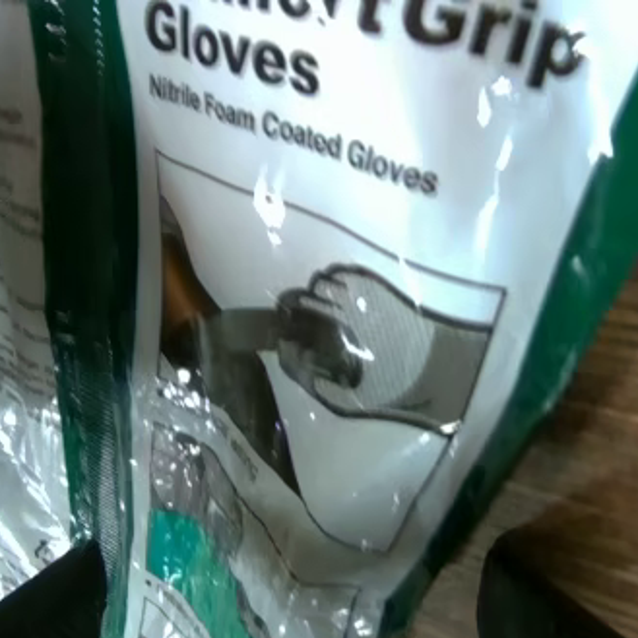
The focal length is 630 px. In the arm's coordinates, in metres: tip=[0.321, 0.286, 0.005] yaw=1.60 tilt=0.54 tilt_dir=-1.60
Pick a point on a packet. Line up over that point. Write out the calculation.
Packet: at (284, 212)
Where the gripper would land: (301, 565)
Gap right in the image ≈ 0.000 m
Gap up in the image ≈ 0.055 m
Image right, in the arm's axes = (cos(yaw), sin(yaw)) = (cos(1.60), sin(1.60)) = (-0.029, 1.000)
Image up, in the arm's axes = (-sin(yaw), cos(yaw)) = (-1.000, -0.029)
Move = gap right × image right + gap up × image up = 0.000 × (-0.029, 1.000) + 0.055 × (-1.000, -0.029) = (-0.055, -0.002) m
New position = tip + move = (0.321, 0.286) + (-0.055, -0.002) = (0.266, 0.284) m
Length of the move = √((-0.055)² + (-0.002)²) = 0.055 m
Already lined up (within 0.02 m)? 0.055 ≥ 0.02, so no
